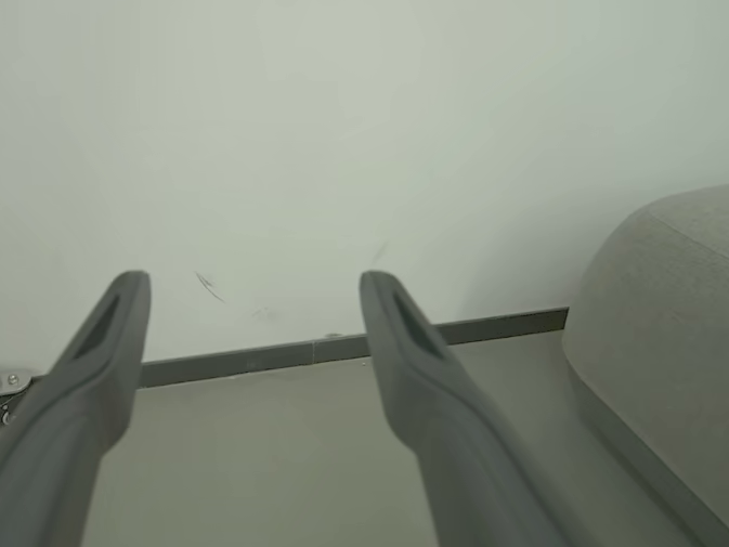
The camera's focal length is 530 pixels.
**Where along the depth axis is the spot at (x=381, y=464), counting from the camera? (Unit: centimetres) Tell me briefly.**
The spot at (x=381, y=464) has a depth from the camera of 74.5 centimetres.

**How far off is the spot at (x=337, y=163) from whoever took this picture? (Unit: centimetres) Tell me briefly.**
The distance from the camera to the spot at (x=337, y=163) is 74.3 centimetres.

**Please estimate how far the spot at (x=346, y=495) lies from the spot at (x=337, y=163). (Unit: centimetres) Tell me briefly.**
The spot at (x=346, y=495) and the spot at (x=337, y=163) sit about 44.6 centimetres from each other.

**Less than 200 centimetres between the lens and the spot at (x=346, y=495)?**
Yes.

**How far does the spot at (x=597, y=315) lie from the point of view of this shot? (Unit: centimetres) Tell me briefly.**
The spot at (x=597, y=315) appears at a camera distance of 70.9 centimetres.

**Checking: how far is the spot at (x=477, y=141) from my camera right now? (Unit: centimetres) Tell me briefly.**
Measured from the camera, the spot at (x=477, y=141) is 78.5 centimetres away.

